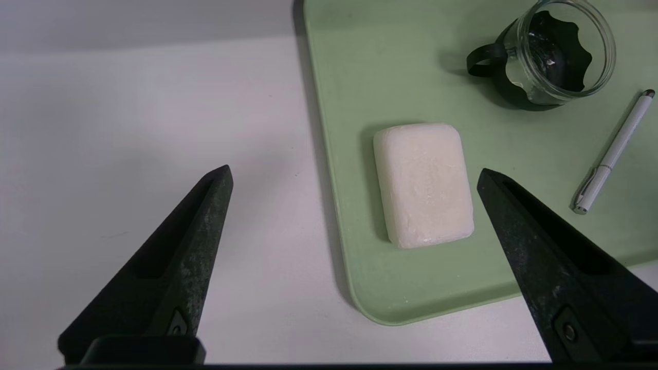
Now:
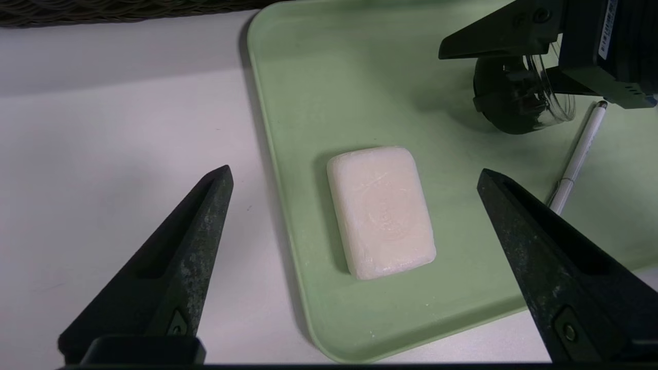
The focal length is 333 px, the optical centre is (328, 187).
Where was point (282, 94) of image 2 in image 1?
[333, 65]
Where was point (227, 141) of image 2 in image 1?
[279, 108]
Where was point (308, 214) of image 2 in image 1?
[352, 183]
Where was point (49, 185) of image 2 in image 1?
[113, 140]
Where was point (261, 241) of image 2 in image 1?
[308, 206]
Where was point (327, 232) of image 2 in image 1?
[369, 202]
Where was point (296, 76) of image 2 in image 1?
[347, 47]
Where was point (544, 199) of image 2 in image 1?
[575, 187]
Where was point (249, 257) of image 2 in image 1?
[295, 220]
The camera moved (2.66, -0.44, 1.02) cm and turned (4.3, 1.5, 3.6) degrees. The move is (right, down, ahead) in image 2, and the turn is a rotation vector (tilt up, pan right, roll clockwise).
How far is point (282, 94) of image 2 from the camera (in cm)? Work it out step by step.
Match in image 1: (333, 65)
Lens distortion: small
Without the rotation = (333, 65) rotated by (-4.3, -1.5, -3.6) degrees = (318, 93)
Disparity in x = 318 − 282 = 36 px
Pixels from centre = 318 − 328 = -10 px
Depth = (focal length × move right − pixels from centre × move ahead) ÷ disparity = (333 × 2.66 − (-10) × 1.02) ÷ 36 = (885.78 − (-10.2)) ÷ 36 = 895.98 ÷ 36 = 24.9 cm
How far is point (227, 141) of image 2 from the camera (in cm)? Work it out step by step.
Match in image 1: (279, 108)
Lens distortion: small
Without the rotation = (279, 108) rotated by (-4.3, -1.5, -3.6) degrees = (267, 137)
Disparity in x = 267 − 227 = 40 px
Pixels from centre = 267 − 328 = -61 px
Depth = (focal length × move right − pixels from centre × move ahead) ÷ disparity = (333 × 2.66 − (-61) × 1.02) ÷ 40 = (885.78 − (-62.22)) ÷ 40 = 948 ÷ 40 = 23.7 cm
